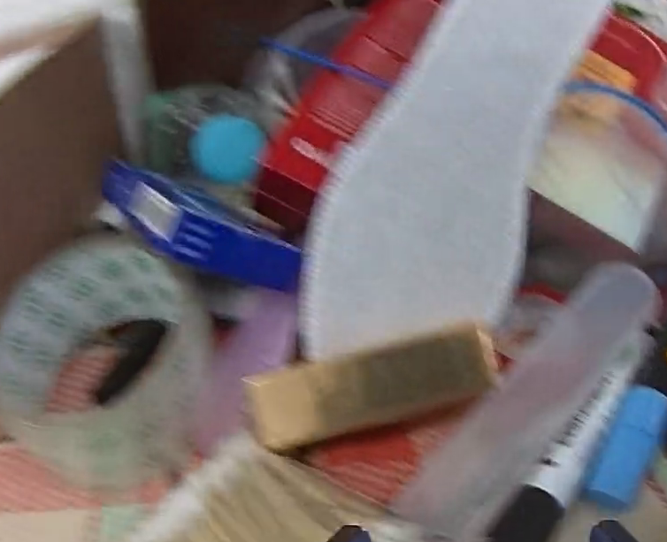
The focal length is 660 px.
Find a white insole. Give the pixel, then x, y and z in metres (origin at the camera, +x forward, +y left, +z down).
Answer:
[456,133], at (0.244, -0.045, -0.052)

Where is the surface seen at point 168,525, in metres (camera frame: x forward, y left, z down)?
(0.184, 0.052, 0.073)

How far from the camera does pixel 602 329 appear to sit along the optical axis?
0.225 meters

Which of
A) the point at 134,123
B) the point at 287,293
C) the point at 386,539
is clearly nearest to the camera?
the point at 386,539

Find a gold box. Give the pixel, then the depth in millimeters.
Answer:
[368,390], 213 millimeters

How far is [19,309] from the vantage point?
24.4cm

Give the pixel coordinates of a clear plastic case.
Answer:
(527, 399)

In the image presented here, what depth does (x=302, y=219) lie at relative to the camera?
27.3 cm

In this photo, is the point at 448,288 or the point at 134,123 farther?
the point at 134,123

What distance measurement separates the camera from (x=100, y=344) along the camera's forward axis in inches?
11.45

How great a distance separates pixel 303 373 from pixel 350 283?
0.044m

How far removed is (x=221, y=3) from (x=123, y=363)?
0.249 metres

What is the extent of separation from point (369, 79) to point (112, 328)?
0.157 m

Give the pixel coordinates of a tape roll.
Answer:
(103, 363)

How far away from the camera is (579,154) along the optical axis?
24.9 cm

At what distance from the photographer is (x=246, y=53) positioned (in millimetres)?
421

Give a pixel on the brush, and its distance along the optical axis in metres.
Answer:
(244, 496), 0.189 metres

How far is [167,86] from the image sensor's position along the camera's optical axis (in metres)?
0.431

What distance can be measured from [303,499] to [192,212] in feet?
0.333

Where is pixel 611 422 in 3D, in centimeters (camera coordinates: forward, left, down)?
(20.4, -9.3, 5.0)

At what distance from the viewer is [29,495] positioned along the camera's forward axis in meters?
0.227

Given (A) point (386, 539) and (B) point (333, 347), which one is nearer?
(A) point (386, 539)

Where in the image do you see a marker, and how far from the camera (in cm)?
(545, 496), 18.8 cm
